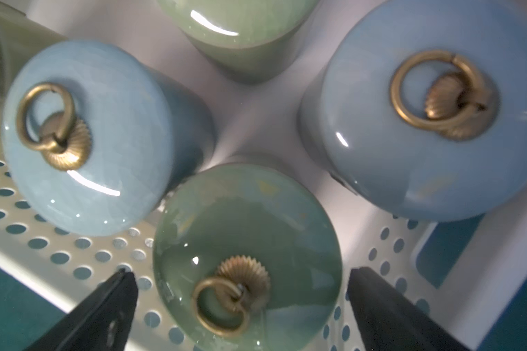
Query: In the image from the wrist camera, what shift lines the gripper up on the green canister at pixel [248, 246] (m)? Answer in JSON. Count right and up as positive.
Result: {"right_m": -0.001, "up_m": 0.021}
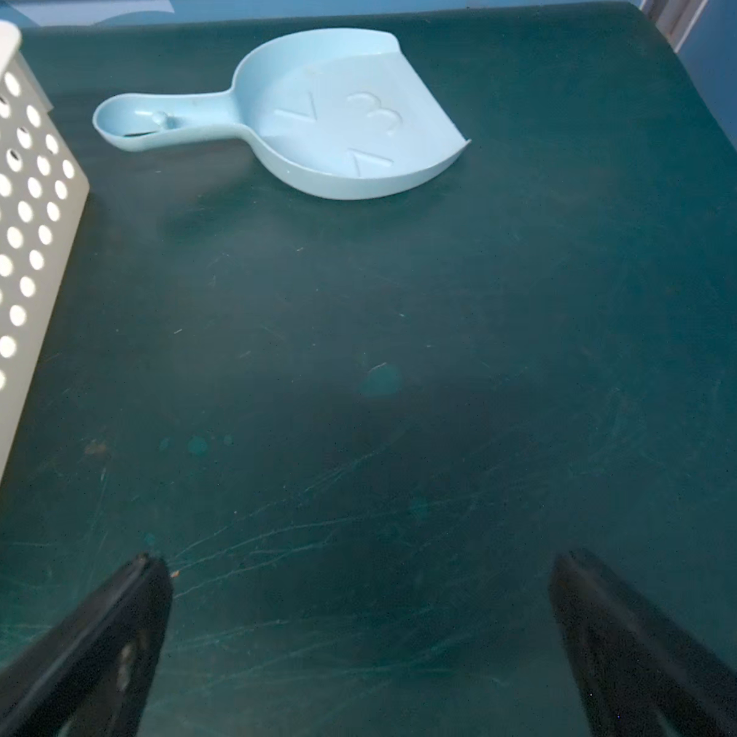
Query: In the image from the wrist camera, what shift lines the gripper up on the dustpan at pixel [355, 121] (m)? Answer in JSON. Positive means right and up.
Result: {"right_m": -0.004, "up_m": 0.093}
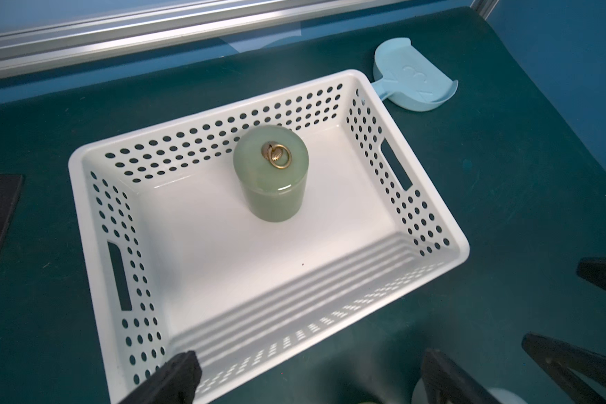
Query: In the image from the wrist camera, what shift lines the gripper up on the tea canister at pixel [271, 173] (m)? Answer in JSON. Count right and up as positive.
Result: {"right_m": -0.039, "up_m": 0.024}
